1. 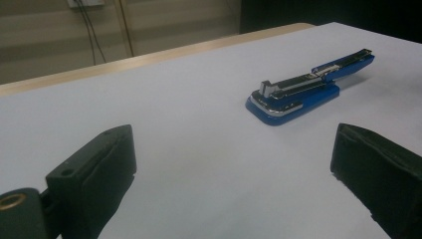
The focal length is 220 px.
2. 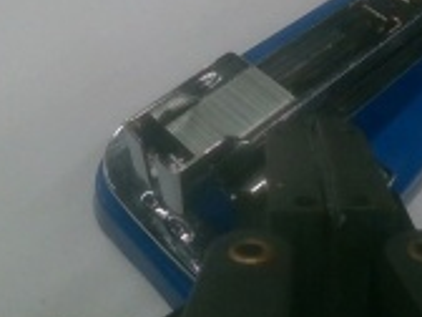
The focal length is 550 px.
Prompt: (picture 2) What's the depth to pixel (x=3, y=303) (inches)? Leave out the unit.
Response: 5

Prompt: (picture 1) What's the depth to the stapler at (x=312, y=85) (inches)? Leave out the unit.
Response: 11

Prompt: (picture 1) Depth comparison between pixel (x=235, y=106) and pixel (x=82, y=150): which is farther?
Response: pixel (x=235, y=106)

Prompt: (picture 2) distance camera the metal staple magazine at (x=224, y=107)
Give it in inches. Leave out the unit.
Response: 4

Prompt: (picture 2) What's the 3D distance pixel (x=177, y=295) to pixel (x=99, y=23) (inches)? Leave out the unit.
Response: 4

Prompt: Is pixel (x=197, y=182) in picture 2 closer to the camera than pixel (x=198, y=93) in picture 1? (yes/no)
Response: Yes.

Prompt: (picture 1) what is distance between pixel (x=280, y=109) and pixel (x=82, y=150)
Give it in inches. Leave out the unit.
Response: 9

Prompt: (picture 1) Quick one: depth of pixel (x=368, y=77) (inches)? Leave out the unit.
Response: 14

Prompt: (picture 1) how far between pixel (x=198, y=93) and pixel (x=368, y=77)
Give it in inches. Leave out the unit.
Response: 11

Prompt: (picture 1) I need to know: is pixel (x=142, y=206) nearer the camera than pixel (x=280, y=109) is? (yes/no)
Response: Yes.

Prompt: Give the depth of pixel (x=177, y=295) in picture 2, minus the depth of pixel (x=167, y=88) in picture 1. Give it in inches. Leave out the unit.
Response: -8

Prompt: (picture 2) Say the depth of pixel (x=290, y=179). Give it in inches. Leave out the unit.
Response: 3

